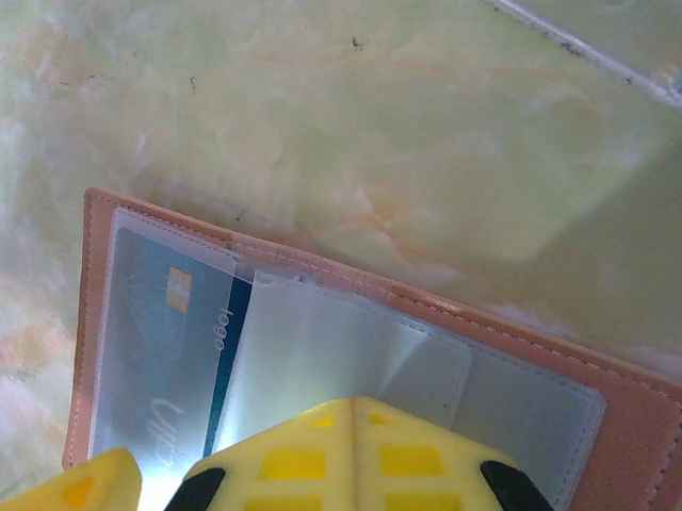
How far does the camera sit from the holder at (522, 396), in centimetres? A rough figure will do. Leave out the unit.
8
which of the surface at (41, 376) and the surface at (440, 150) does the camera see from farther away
surface at (41, 376)
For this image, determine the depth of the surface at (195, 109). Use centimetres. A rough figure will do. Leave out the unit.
12
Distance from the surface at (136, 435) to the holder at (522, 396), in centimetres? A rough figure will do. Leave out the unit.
11
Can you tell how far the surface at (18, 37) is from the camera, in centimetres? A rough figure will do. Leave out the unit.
16
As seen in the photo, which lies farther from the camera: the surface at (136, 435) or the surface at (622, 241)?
surface at (136, 435)
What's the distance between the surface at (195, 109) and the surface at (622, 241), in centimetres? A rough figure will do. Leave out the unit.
11
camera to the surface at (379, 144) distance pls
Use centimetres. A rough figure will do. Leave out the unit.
9
